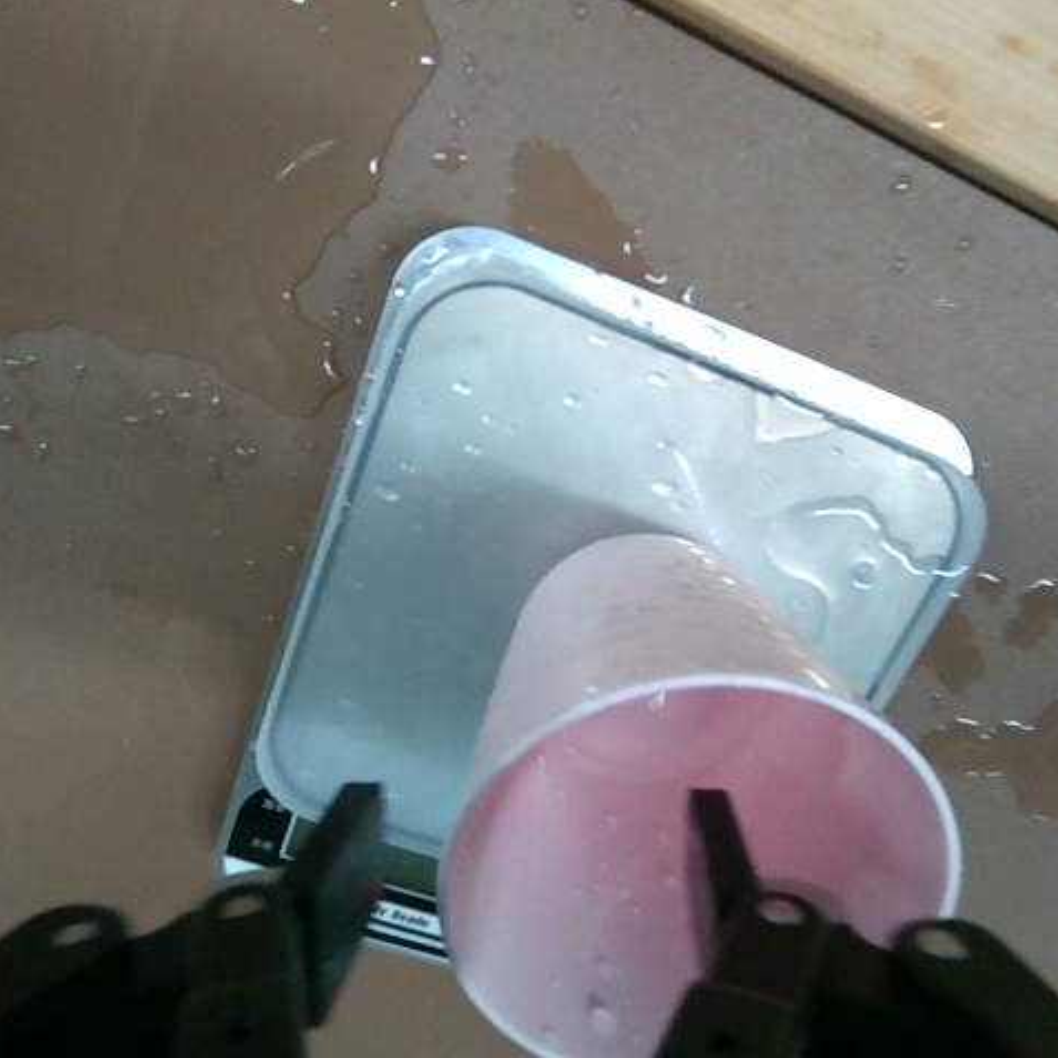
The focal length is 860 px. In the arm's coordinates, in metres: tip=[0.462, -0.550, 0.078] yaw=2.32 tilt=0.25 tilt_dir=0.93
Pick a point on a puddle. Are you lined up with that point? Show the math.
Puddle: pixel (1048, 757)
Where the gripper would land: (534, 860)
Gap right in the picture: about 0.157 m
Gap up in the picture: about -0.042 m (measured in the arm's xy plane; from this camera angle, the point appears above the landing spot)
Picture right, in the arm's axes = (cos(yaw), sin(yaw)) = (cos(2.32), sin(2.32)) = (-0.681, 0.732)
Picture up, in the arm's axes = (-sin(yaw), cos(yaw)) = (-0.732, -0.681)
Move = gap right * picture right + gap up * picture up = 0.157 * (-0.681, 0.732) + (-0.042) * (-0.732, -0.681) = (-0.076, 0.144) m
Target = tip + move = (0.462, -0.550) + (-0.076, 0.144) = (0.386, -0.406) m
Distance to move = sqrt((-0.076)^2 + 0.144^2) = 0.163 m
Lined up (within 0.02 m)? 0.163 >= 0.02, so no
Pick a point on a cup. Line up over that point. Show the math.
Cup: pixel (657, 682)
Where the gripper would land: (534, 860)
Gap right in the picture: about 0.019 m
Gap up in the picture: about 0.057 m
Picture right, in the arm's axes = (cos(yaw), sin(yaw)) = (cos(2.32), sin(2.32)) = (-0.681, 0.732)
Picture up, in the arm's axes = (-sin(yaw), cos(yaw)) = (-0.732, -0.681)
Move = gap right * picture right + gap up * picture up = 0.019 * (-0.681, 0.732) + 0.057 * (-0.732, -0.681) = (-0.055, -0.025) m
Target = tip + move = (0.462, -0.550) + (-0.055, -0.025) = (0.407, -0.575) m
Distance to move = sqrt((-0.055)^2 + (-0.025)^2) = 0.060 m
Lined up already (within 0.02 m)? 0.060 >= 0.02, so no
